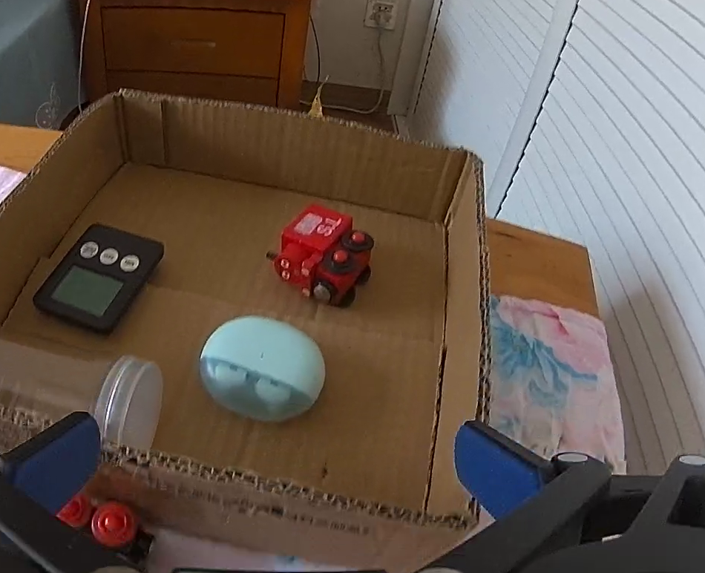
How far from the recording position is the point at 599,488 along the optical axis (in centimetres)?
8.0

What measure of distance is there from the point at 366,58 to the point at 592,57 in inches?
40.49

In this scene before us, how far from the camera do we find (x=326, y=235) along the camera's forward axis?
31.3 cm

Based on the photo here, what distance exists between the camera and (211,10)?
957mm

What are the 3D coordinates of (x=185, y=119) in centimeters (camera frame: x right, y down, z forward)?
(-11.1, -11.5, 35.3)

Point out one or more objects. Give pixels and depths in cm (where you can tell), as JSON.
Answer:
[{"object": "cardboard box", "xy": [292, 497], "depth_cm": 17.1}, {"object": "red toy train", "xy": [325, 256], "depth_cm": 30.5}, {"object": "pale blue case", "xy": [262, 367], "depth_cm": 25.0}, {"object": "wooden nightstand", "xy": [202, 22], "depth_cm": 97.7}, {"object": "clear tube", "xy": [76, 382]}, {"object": "black timer", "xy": [99, 278], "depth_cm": 28.2}]

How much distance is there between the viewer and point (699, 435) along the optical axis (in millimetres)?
362

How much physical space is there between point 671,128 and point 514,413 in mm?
312

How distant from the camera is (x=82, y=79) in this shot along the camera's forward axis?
1.033 meters

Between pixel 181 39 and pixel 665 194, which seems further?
pixel 181 39

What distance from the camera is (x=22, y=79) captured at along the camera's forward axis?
784 mm

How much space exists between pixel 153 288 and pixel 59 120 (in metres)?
0.888

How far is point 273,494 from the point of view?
0.558 ft

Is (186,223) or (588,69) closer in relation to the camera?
(186,223)

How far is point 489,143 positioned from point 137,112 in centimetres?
72.2

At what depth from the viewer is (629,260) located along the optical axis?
48.7 centimetres

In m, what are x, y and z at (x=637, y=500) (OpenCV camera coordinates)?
(0.050, 0.036, 0.081)

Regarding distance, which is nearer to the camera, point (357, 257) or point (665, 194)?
point (357, 257)
